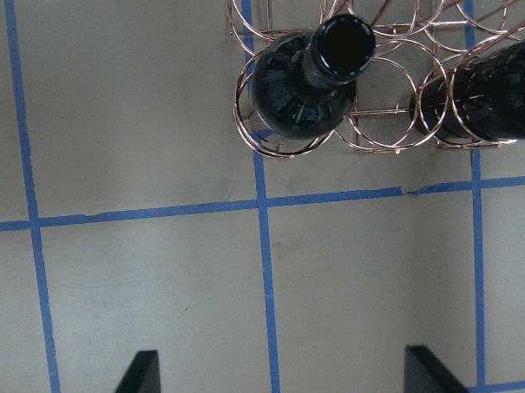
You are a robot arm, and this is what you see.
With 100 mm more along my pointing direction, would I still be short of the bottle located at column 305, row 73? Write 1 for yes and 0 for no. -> 0
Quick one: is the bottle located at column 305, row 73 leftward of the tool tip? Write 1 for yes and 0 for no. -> 0
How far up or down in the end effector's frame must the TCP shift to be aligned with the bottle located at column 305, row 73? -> 124 mm up
